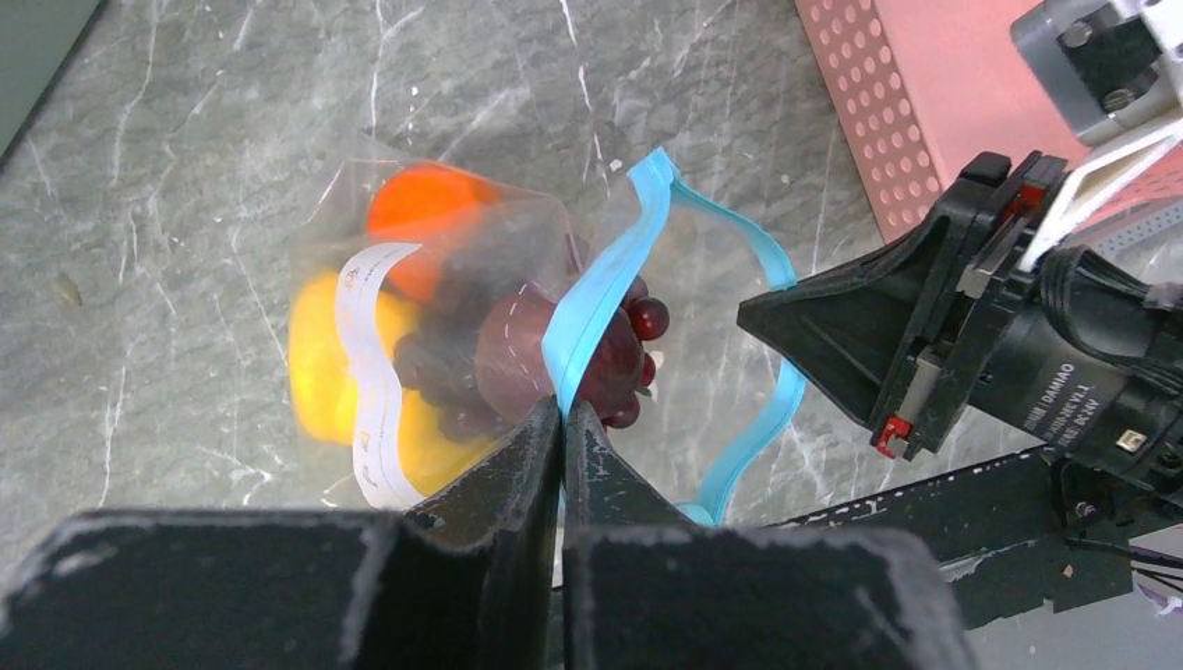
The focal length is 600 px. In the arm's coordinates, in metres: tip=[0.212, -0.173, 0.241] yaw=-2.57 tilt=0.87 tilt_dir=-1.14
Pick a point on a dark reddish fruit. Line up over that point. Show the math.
Dark reddish fruit: pixel (646, 310)
Going straight down, the gripper lands at: (520, 354)
Error right in the image ≈ 0.054 m
Error up in the image ≈ 0.027 m
Image right, in the arm's axes = (cos(yaw), sin(yaw)) = (cos(-2.57), sin(-2.57)) = (-0.841, -0.541)
Image up, in the arm's axes = (-sin(yaw), cos(yaw)) = (0.541, -0.841)
Move = error right * image right + error up * image up = 0.054 * (-0.841, -0.541) + 0.027 * (0.541, -0.841) = (-0.031, -0.052) m
New position = tip + move = (0.212, -0.173) + (-0.031, -0.052) = (0.181, -0.225) m
Length of the move = sqrt((-0.031)^2 + (-0.052)^2) = 0.061 m
Already lined up (within 0.02 m)? 0.061 >= 0.02, so no
